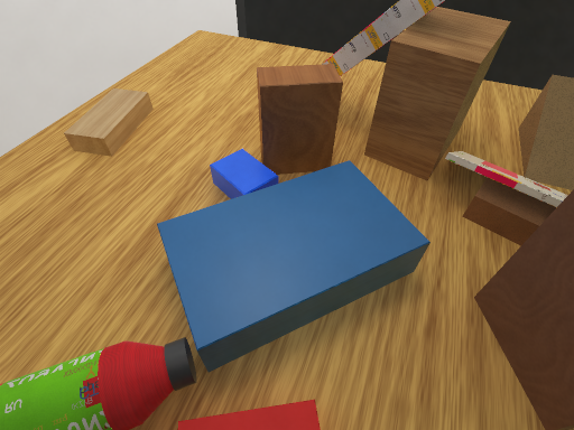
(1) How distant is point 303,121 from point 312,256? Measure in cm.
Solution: 15.1
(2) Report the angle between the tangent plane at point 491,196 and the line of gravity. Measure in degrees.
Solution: 89
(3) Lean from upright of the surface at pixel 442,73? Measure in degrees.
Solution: 0
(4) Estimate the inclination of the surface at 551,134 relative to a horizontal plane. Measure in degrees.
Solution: 34
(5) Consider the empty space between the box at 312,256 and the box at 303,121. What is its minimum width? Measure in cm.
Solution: 3.8
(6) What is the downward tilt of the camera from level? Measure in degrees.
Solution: 48
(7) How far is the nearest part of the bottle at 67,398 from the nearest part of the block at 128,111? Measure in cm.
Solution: 25.8
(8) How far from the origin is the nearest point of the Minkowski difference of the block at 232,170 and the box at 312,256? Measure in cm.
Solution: 1.5
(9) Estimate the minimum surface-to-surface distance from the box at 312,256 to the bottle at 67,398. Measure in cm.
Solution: 0.5
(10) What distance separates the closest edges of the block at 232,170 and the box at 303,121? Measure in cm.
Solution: 0.8
